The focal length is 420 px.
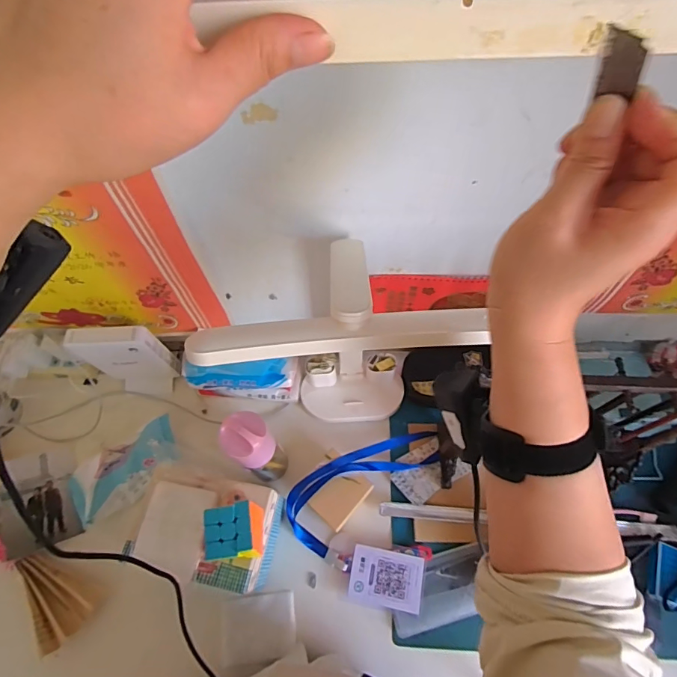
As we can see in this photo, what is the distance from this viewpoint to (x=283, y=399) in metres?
0.685

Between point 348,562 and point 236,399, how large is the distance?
0.997ft

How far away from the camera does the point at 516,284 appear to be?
0.220 meters

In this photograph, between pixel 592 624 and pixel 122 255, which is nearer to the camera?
pixel 592 624

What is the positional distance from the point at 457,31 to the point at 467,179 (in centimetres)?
26.3

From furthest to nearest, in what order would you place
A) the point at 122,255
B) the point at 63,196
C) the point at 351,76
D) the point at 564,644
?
the point at 122,255
the point at 63,196
the point at 351,76
the point at 564,644

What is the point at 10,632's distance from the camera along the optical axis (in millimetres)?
809

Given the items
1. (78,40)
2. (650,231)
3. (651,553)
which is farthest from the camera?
(651,553)

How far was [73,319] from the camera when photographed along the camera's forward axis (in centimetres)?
66.7

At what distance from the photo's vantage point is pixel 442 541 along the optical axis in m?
0.601

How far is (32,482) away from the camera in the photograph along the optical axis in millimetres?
646

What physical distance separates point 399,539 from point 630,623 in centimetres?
38.7

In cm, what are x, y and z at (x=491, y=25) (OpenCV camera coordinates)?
(6.1, -12.4, 16.6)

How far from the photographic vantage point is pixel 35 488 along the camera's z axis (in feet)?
2.101

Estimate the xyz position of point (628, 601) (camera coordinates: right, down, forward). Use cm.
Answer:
(17.9, 16.2, 25.7)

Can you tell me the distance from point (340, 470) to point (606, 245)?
0.497 m

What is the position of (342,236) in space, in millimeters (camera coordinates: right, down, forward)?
(5, -120, 492)

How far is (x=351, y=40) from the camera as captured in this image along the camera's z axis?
0.169 metres

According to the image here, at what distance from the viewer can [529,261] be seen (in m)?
0.210

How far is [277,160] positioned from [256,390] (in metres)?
0.383

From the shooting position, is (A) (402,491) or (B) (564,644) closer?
(B) (564,644)

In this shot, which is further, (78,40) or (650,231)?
(650,231)

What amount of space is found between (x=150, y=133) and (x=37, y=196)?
0.169 ft
